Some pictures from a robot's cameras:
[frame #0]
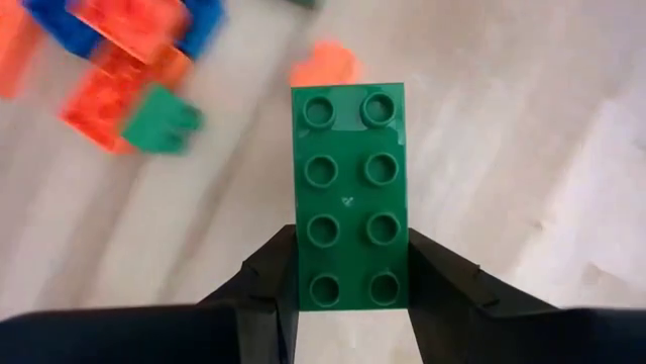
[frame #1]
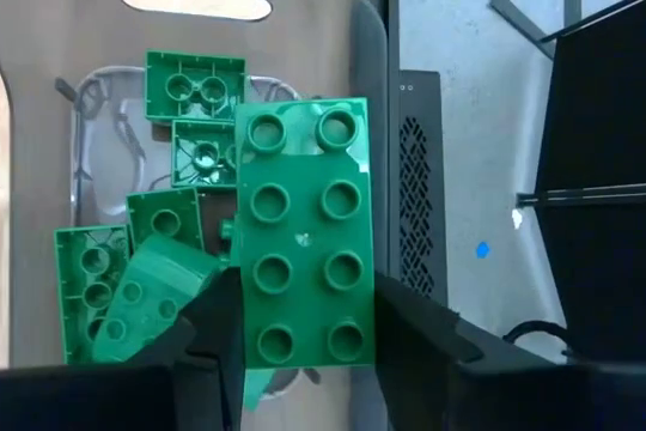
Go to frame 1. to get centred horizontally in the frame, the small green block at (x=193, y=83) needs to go right.
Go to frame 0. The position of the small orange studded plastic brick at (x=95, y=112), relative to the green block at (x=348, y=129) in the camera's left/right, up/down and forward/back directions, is 4.9 inches left, 0.8 inches up and 3.0 inches forward.
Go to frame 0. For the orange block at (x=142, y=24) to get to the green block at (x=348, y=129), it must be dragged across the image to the right.
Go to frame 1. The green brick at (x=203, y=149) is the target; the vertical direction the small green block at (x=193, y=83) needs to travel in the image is down.
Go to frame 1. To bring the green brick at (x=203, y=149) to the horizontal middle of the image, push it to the right.
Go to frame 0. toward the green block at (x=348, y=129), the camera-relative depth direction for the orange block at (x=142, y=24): closer
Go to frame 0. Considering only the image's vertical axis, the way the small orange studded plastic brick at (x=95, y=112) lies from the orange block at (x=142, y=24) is down.
